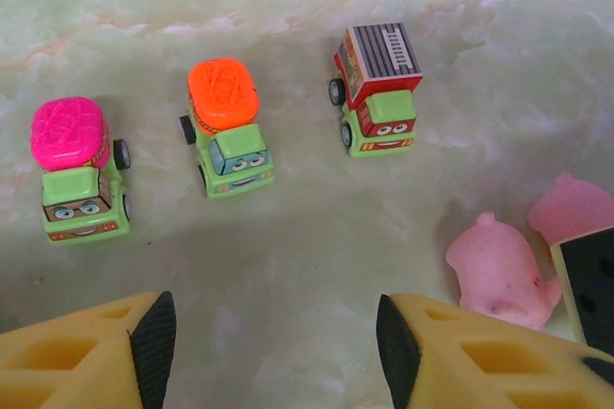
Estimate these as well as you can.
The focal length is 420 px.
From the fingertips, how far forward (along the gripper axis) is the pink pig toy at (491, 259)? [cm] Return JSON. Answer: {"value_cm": 5.0}
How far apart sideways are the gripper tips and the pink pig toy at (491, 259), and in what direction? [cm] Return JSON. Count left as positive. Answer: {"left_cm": -8.0}
